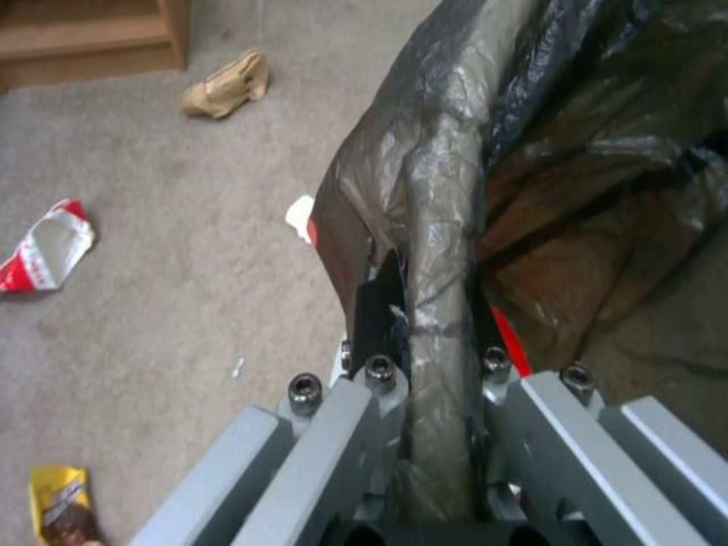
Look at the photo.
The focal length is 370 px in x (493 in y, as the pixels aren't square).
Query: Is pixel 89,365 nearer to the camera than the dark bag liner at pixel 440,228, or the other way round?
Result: The dark bag liner at pixel 440,228.
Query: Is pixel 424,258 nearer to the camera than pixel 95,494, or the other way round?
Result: Pixel 424,258.
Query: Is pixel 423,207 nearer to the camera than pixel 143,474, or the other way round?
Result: Pixel 423,207.
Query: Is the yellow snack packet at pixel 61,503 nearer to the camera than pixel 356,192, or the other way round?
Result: Pixel 356,192.
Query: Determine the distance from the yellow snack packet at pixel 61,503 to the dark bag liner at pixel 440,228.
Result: About 531 mm.
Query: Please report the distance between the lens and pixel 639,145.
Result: About 212 mm.
